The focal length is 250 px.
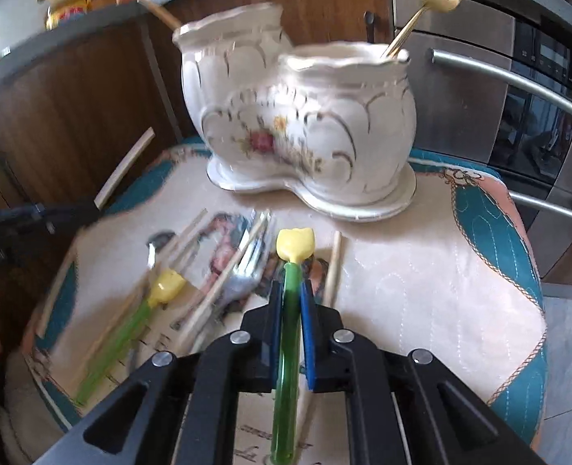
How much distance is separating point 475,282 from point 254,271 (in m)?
0.154

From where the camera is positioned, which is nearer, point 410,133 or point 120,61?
point 410,133

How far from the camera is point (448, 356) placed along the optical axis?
10.7cm

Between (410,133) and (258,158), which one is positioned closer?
(410,133)

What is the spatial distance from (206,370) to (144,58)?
1.930 ft

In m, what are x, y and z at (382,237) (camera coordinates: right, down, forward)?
(0.069, 0.004, 0.172)

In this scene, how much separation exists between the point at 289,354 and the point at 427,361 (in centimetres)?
6.1

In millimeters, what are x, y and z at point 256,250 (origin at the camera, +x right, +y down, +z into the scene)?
(-22, 13, 182)

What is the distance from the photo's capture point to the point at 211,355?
0.071m

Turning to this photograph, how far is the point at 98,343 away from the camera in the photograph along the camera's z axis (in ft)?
0.455

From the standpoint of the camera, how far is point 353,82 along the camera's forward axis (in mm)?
105

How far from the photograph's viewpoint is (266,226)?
196 millimetres

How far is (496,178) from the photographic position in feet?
0.646

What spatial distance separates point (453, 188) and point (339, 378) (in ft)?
0.669

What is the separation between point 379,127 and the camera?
11.9 centimetres

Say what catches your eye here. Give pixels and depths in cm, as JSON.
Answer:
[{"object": "holder", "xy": [300, 124], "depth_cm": 13.2}, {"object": "spoon", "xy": [155, 246], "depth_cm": 19.8}, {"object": "silver fork", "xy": [247, 271], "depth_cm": 17.1}]

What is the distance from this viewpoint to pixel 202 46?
121mm

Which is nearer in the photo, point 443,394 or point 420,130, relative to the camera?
point 443,394
